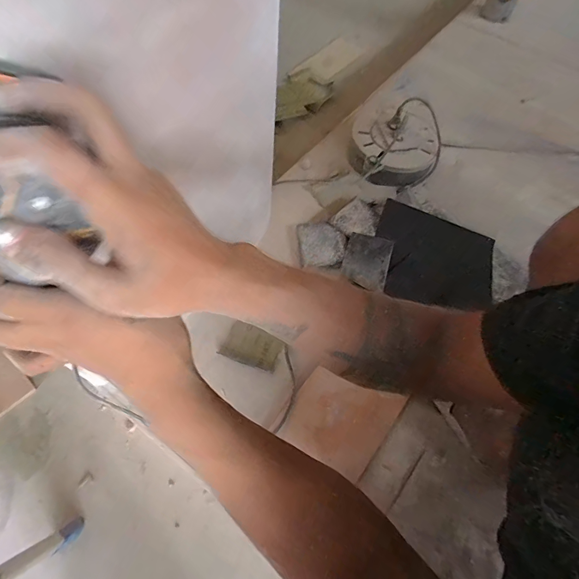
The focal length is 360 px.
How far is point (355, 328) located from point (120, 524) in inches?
24.75

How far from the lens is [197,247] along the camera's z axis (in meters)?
0.238

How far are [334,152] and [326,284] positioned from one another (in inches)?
26.46

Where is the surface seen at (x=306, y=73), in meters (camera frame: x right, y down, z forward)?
(0.064, -0.800, 1.319)

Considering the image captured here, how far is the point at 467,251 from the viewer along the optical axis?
809mm

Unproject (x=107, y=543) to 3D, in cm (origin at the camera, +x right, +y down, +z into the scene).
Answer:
(-31.9, 44.7, 62.7)

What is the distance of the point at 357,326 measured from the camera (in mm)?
302

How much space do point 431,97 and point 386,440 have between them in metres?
1.012

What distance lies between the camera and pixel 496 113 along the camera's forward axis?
1.079 metres

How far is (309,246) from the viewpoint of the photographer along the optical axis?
0.782 metres

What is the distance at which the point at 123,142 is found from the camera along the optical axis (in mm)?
214

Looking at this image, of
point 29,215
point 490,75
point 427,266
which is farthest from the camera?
point 490,75

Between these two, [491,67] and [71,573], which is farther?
[491,67]

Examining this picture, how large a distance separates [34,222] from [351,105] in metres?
1.217

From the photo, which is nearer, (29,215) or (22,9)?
(29,215)

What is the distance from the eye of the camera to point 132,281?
0.209 metres

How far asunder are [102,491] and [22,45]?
70.8 cm

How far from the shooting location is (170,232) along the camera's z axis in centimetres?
22.4

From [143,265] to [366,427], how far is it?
54.3 cm

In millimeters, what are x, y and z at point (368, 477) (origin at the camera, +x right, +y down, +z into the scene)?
(132, 314, 596)

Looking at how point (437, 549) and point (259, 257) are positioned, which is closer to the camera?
point (259, 257)

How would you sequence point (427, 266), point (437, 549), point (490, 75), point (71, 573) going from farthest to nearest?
point (490, 75) > point (427, 266) > point (71, 573) > point (437, 549)

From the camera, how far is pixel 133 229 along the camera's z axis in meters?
0.205
